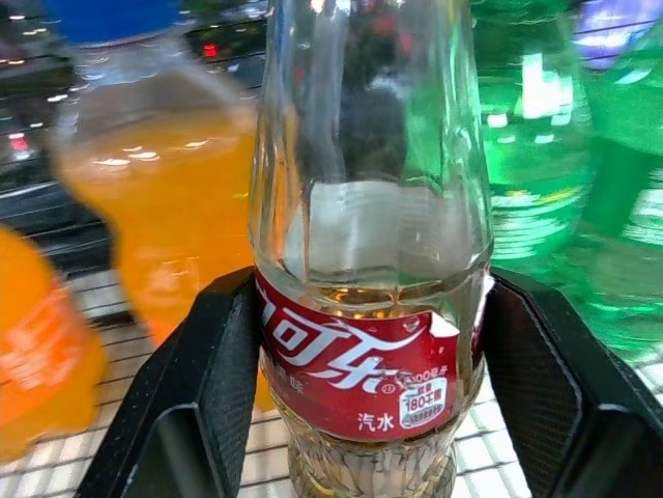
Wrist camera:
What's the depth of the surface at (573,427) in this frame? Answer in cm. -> 6.0
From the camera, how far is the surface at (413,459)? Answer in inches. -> 3.6
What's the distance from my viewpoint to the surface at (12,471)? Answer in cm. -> 18.9
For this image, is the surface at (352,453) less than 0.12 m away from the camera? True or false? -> True.
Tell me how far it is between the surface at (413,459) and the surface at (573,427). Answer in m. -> 0.042
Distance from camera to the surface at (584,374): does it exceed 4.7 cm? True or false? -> True.
